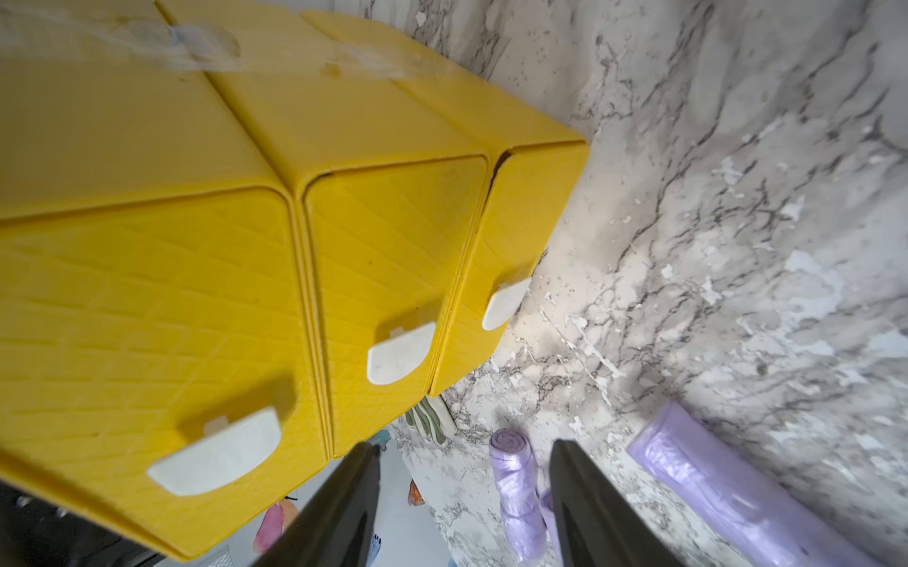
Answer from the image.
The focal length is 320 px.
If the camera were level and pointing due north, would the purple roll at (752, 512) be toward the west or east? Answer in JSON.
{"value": "east"}
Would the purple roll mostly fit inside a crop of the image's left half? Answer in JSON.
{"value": "no"}
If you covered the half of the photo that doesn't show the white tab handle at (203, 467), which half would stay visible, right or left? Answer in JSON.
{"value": "left"}
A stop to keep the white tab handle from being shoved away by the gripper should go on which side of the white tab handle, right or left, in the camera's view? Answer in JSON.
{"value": "left"}
